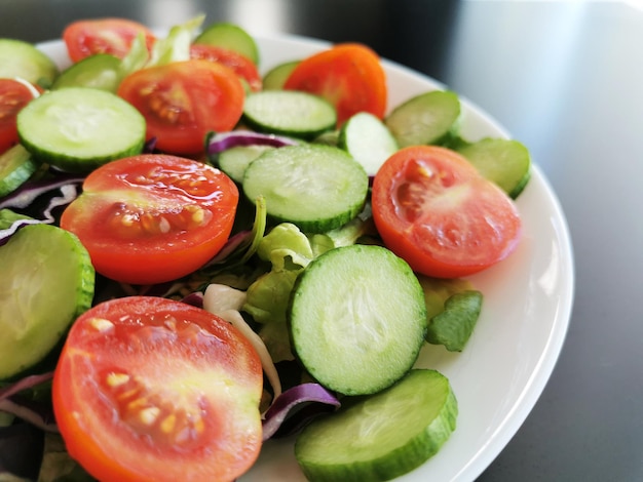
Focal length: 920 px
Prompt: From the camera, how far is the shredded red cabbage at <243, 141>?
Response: The camera is 25.4 cm from the shredded red cabbage at <243, 141>.

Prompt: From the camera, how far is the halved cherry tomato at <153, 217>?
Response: The camera is 21.5 cm from the halved cherry tomato at <153, 217>.

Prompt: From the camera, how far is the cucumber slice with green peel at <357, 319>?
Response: The camera is 20.5 cm from the cucumber slice with green peel at <357, 319>.

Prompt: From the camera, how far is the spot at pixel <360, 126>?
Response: The camera is 26.8 cm from the spot at pixel <360, 126>.

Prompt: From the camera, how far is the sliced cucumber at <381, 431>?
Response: The camera is 19.3 cm from the sliced cucumber at <381, 431>.

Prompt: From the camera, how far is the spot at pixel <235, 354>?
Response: The camera is 19.6 cm from the spot at pixel <235, 354>.

